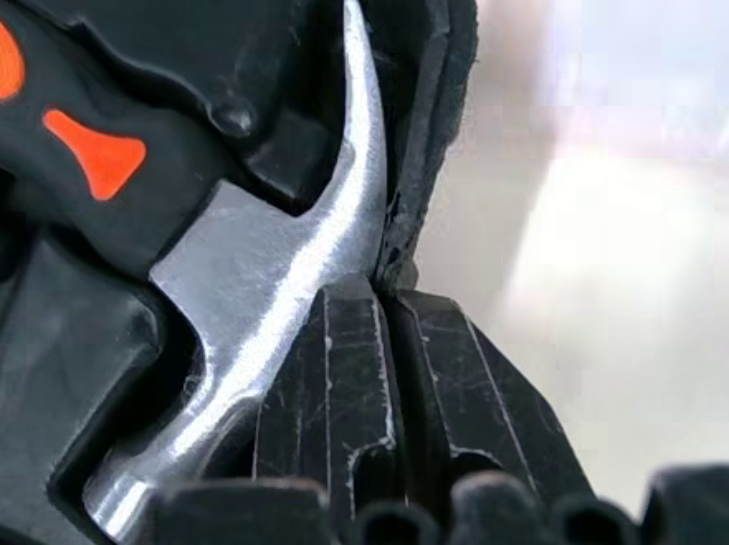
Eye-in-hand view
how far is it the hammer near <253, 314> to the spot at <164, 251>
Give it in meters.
0.020 meters
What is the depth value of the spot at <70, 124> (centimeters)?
12.1 centimeters
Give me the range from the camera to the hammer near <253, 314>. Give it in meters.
0.112 meters
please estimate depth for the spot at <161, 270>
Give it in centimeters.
11.5 centimeters
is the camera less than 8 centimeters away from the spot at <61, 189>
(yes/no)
no
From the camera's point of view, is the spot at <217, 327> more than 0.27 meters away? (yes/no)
no
